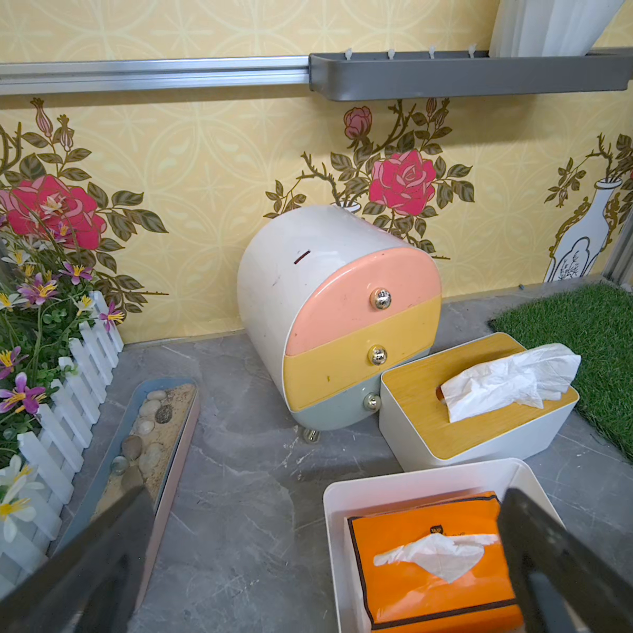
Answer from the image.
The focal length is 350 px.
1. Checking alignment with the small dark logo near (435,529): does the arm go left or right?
right
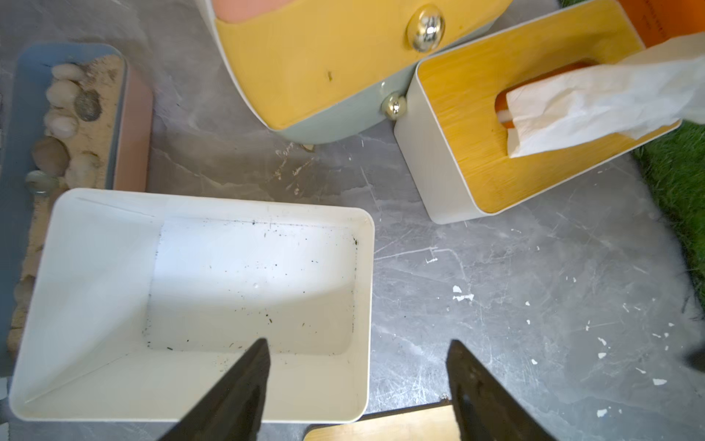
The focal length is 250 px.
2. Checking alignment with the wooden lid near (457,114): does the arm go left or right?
right
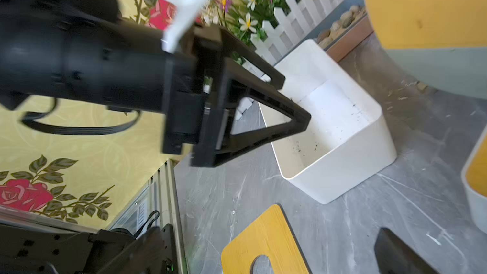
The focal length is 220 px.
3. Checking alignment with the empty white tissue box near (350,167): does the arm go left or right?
right
